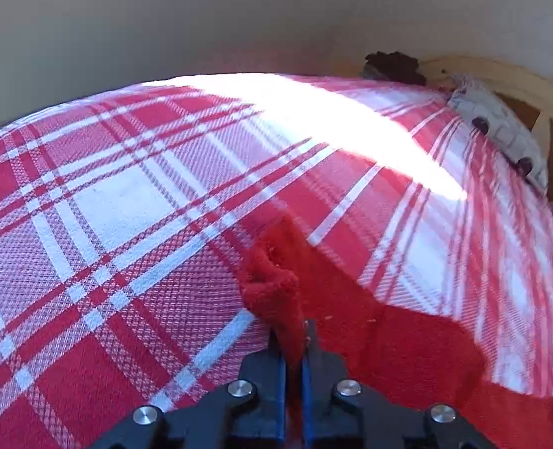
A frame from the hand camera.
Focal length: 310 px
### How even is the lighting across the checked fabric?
It is uneven, with a bright, overexposed patch of light near the top of the fabric and softer light elsewhere.

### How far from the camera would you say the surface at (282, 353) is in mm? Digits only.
94

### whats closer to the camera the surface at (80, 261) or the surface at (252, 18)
surface at (80, 261)

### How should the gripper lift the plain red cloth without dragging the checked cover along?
Pinch only the raised fold of the red cloth and lift it straight up slowly, keeping the fingertips clear of the cover beneath.

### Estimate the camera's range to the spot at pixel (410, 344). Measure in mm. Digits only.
140

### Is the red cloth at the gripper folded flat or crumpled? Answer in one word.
Crumpled

